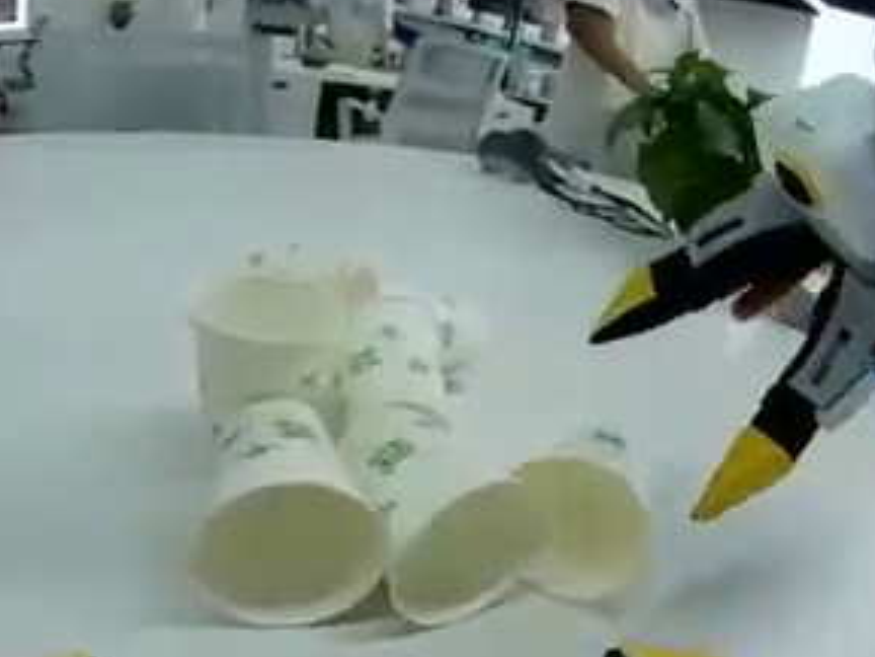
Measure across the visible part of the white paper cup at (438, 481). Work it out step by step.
True size ≈ 9.6 cm
Edges: (412, 406), (482, 607)
Size in pixels = √((482 − 412)² + (607 − 406)²) = 213 px
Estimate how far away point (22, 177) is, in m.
0.73
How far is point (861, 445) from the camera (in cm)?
45.6
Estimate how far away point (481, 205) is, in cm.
91.1
